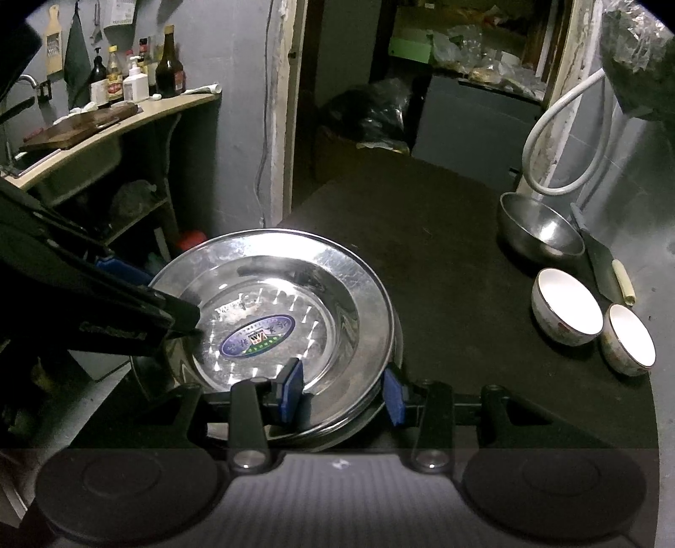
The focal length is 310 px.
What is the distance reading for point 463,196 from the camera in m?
0.431

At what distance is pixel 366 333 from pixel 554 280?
227 millimetres

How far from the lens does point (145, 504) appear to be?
3.5 cm

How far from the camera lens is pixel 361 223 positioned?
338 millimetres

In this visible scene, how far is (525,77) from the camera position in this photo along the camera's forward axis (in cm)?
86.9

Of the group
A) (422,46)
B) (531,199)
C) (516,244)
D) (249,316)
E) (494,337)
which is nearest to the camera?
(249,316)

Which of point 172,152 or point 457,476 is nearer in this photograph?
point 457,476

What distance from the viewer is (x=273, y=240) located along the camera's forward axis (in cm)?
20.9

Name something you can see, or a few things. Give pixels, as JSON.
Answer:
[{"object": "pale handle", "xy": [620, 278]}]

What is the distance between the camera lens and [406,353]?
22.5 centimetres

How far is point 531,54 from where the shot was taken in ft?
3.714

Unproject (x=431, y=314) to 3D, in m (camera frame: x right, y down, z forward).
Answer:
(0.075, 0.020, 0.256)

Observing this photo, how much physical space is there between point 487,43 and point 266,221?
1.663 m

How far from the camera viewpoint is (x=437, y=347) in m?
0.233

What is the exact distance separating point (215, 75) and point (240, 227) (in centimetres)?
58.9

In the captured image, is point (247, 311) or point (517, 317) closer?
point (247, 311)

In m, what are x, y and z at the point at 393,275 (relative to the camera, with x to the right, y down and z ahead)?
(0.047, -0.014, 0.284)

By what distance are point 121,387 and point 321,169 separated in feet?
5.868
